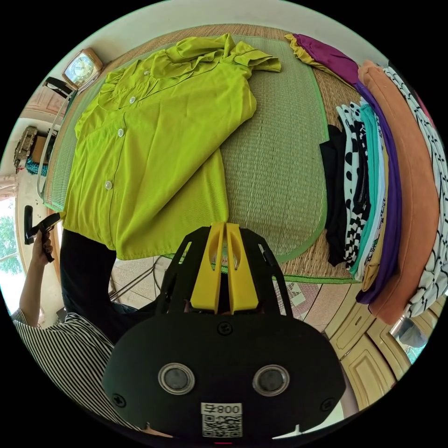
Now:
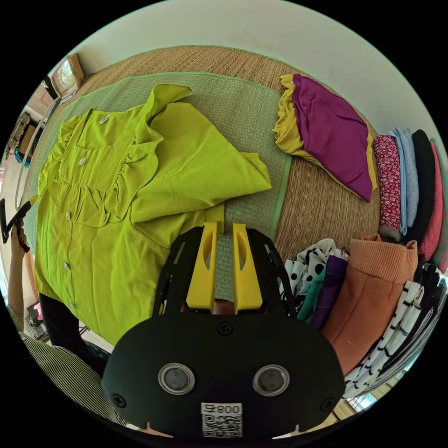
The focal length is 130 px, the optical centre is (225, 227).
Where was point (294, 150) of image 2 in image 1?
[310, 61]
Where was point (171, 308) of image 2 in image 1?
on the gripper
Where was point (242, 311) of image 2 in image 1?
on the gripper
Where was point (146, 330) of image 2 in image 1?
on the gripper
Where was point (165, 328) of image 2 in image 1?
on the gripper
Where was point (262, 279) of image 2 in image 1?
on the gripper
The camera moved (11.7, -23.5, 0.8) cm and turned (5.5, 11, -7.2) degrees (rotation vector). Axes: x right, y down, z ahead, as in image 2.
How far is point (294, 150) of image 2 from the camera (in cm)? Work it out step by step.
In image 1: (310, 61)
Lens distortion: too large to triangulate
Depth by eye ≈ 16.2 cm
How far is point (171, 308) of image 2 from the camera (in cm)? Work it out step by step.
In image 1: it moves with the camera, so can't triangulate
Depth by eye ≈ 5.4 cm
